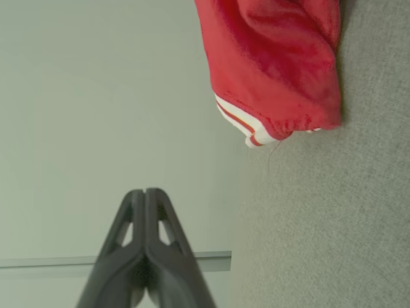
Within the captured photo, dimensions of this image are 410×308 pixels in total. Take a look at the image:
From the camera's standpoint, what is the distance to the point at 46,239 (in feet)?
1.775

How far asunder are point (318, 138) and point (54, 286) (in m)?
0.533

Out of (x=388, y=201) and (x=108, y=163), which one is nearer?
(x=388, y=201)

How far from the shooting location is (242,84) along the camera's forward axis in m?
0.236

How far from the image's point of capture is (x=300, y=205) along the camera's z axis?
0.273 meters

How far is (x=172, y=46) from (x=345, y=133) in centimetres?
28.6

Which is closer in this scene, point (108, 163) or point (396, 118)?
point (396, 118)

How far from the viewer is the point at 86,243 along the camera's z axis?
0.557 metres

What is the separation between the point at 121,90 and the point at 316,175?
294 mm

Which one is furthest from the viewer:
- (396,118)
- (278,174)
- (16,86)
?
(16,86)

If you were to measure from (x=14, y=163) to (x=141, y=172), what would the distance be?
0.610 feet

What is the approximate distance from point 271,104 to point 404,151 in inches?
2.90

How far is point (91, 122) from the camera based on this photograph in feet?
1.552

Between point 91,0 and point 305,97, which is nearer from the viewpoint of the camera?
point 305,97

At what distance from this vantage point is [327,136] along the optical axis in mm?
240

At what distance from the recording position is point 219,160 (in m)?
0.531

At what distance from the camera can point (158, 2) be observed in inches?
16.81

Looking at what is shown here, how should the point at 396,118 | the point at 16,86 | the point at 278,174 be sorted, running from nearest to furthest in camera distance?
the point at 396,118
the point at 278,174
the point at 16,86

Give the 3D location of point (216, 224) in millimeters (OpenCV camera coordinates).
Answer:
(18, 113, 582)

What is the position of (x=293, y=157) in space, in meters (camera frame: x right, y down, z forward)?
(0.064, 0.003, 0.278)

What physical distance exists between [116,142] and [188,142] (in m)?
0.102

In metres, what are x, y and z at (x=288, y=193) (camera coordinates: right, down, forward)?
(0.062, 0.030, 0.288)

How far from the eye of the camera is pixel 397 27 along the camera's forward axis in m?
0.182
